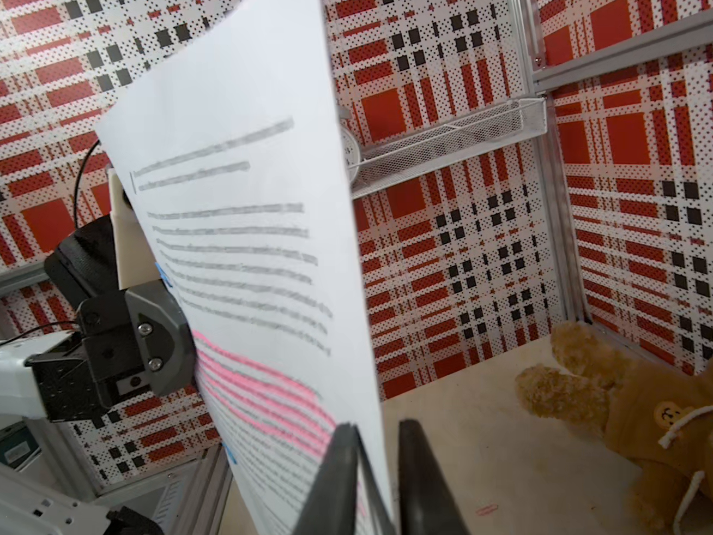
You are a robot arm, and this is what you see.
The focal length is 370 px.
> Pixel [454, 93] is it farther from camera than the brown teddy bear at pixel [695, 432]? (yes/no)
yes
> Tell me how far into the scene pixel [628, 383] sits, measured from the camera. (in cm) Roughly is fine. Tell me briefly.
Pixel [628, 383] is at a depth of 45cm.
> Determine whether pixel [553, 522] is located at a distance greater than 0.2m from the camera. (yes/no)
yes
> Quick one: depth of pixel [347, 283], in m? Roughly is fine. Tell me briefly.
Pixel [347, 283] appears at a camera distance of 0.07m.
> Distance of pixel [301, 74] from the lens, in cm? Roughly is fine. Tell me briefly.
From the lens, pixel [301, 74] is about 7cm away.
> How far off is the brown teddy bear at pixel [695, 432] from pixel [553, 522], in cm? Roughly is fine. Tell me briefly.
Pixel [553, 522] and the brown teddy bear at pixel [695, 432] sit about 18cm from each other.
